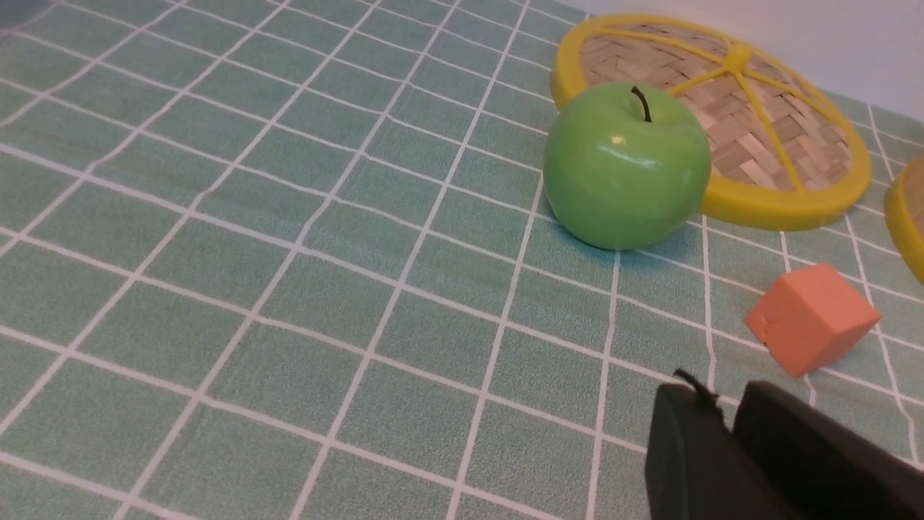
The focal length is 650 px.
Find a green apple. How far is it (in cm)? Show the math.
Position in the image: (626, 168)
Edges: (545, 157), (709, 177)
Size in pixels = sqrt((709 - 545)^2 + (177 - 157)^2) = 165 px
Physical size ≈ 7.7 cm
Depth = focal length * physical size / size in pixels = 650 * 7.7 / 165 = 30.3 cm
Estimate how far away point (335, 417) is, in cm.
23.6
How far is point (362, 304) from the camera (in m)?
0.274
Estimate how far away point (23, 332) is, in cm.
22.8
